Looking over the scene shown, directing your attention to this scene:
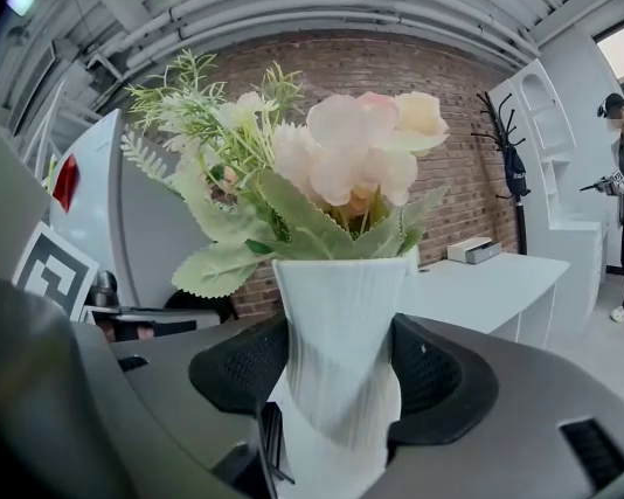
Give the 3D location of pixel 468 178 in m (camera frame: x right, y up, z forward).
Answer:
(1.020, 0.452, 0.834)

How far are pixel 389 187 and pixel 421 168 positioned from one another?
3.501ft

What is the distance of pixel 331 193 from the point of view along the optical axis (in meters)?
0.074

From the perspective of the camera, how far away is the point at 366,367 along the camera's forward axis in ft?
0.270

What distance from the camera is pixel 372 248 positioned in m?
0.074

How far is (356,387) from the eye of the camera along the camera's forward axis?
0.083 meters

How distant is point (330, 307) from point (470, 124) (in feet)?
5.271

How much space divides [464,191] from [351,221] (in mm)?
1276

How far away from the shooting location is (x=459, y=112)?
0.768 meters

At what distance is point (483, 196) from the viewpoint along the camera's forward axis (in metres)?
0.845

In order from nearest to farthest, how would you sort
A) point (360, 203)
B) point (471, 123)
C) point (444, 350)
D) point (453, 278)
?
point (444, 350), point (360, 203), point (453, 278), point (471, 123)

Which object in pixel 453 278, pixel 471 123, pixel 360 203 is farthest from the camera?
pixel 471 123

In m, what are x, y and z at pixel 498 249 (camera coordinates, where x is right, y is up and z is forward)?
(0.990, -0.031, 0.647)

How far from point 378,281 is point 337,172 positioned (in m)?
0.051

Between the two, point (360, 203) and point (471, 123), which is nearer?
point (360, 203)

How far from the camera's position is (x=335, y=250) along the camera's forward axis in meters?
0.076

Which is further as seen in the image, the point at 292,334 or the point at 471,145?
the point at 471,145

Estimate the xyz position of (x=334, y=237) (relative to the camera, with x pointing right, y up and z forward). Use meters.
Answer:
(0.010, 0.005, 0.074)

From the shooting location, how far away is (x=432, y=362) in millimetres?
53

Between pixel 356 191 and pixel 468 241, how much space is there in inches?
45.97

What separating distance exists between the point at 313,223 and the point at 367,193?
0.090ft

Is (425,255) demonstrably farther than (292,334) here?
Yes

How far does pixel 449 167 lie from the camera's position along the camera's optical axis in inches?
32.68
